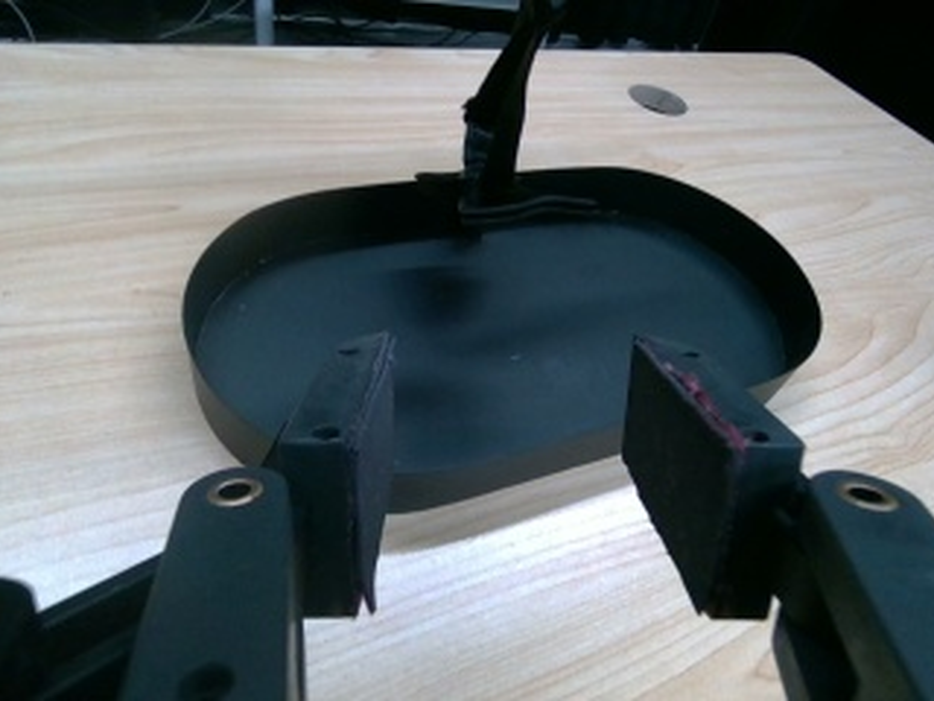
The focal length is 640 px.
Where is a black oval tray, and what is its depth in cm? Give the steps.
Location: (515, 308)
Edges: (198, 370), (815, 298)
Size in the image = sqrt((815 - 198)**2 + (370 - 298)**2) = 621 px
Physical size ~ 29.2 cm
Distance = focal length * physical size / size in the image = 640 * 29.2 / 621 = 30.1 cm
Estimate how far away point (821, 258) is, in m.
0.394
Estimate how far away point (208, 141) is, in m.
0.355
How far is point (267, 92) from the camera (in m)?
0.402
